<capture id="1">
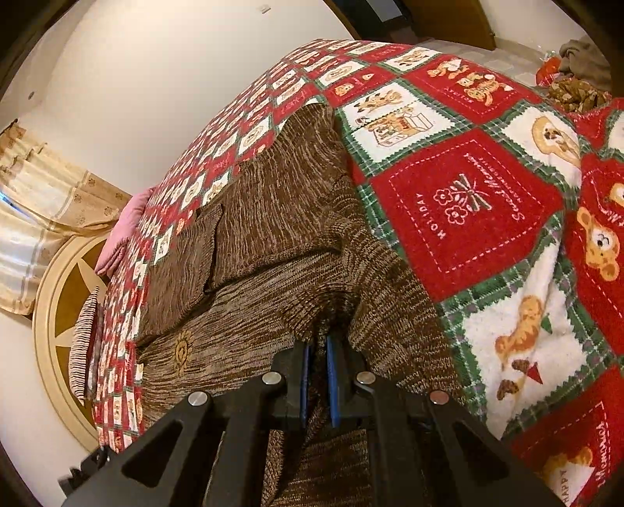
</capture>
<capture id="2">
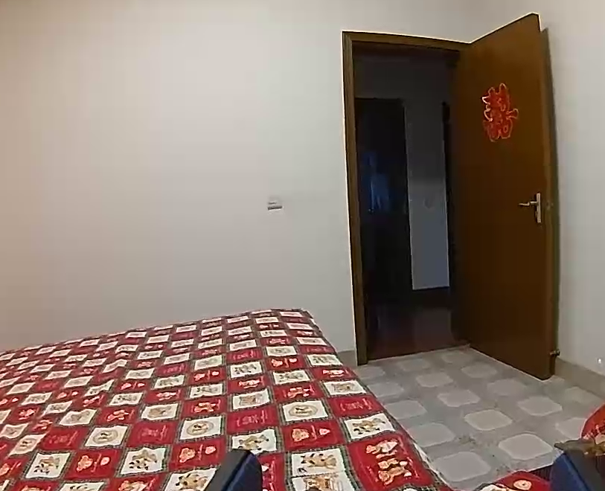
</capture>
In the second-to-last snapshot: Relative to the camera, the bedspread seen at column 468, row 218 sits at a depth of 4in.
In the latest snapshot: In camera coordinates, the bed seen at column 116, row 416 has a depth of 32in.
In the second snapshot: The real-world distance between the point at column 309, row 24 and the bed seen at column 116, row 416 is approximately 97in.
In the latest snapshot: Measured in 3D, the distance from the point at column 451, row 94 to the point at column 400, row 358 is 72in.
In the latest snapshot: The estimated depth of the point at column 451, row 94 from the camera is 115in.
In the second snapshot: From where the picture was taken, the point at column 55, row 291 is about 92in away.
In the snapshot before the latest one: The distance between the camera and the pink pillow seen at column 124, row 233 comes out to 41in.
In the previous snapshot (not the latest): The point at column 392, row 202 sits 5in from the camera.
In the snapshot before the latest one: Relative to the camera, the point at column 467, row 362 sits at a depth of 3in.
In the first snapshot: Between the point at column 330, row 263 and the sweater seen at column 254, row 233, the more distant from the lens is the sweater seen at column 254, row 233.
